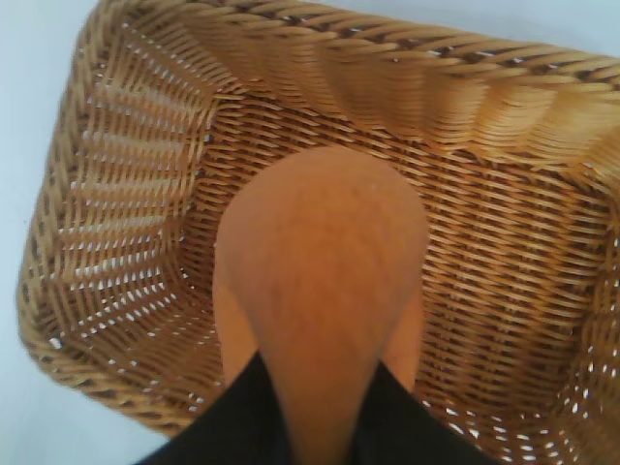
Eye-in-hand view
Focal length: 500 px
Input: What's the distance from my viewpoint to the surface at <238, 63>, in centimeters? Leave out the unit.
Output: 24.6
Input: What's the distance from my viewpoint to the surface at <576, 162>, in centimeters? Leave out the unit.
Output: 22.2
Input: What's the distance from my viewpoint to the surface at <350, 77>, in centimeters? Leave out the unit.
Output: 21.2
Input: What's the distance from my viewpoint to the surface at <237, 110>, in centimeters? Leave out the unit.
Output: 27.6
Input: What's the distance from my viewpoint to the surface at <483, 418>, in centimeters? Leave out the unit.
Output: 24.3
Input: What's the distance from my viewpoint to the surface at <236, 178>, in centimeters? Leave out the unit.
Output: 28.0
